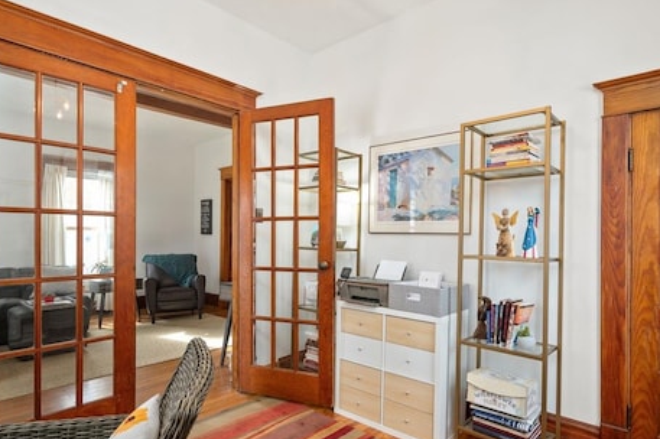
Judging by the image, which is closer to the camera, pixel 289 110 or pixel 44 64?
pixel 44 64

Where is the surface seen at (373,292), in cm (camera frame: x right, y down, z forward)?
(29, 49, 264)

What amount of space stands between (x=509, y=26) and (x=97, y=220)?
2.76 metres

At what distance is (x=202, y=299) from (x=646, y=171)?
17.7 ft

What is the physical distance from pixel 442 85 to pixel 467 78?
0.17 m

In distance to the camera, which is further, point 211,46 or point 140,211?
point 140,211

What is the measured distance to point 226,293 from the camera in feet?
20.4

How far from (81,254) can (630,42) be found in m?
3.22

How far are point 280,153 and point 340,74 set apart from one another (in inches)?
36.1

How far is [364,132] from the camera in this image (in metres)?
3.23

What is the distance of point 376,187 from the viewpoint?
3.11 metres

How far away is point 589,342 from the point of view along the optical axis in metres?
2.15

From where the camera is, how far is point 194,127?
6.00 m

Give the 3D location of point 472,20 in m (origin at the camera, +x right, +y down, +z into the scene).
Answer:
(0.93, -1.28, 2.72)

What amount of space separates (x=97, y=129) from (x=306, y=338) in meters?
1.95

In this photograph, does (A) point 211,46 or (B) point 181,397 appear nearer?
(B) point 181,397

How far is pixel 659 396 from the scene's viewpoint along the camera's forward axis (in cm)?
194

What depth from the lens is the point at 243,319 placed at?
3148 mm

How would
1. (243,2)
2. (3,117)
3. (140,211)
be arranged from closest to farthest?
(3,117), (243,2), (140,211)

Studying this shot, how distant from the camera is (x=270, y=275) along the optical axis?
3114mm

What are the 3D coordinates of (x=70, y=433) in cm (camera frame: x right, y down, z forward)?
(-87, 72, 132)

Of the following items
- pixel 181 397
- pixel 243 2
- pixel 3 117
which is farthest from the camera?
pixel 243 2

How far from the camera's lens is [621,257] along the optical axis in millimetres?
2062
